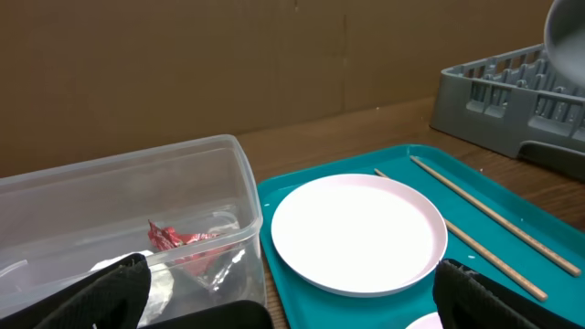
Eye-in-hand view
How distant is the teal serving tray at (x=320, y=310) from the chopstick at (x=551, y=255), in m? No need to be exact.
0.23 m
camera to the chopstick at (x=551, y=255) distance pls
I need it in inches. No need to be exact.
Somewhere near 11 in.
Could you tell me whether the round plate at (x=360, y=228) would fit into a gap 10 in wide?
Yes.
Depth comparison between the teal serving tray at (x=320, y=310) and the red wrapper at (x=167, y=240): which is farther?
The red wrapper is farther.
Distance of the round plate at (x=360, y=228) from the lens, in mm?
About 342 mm from the camera.
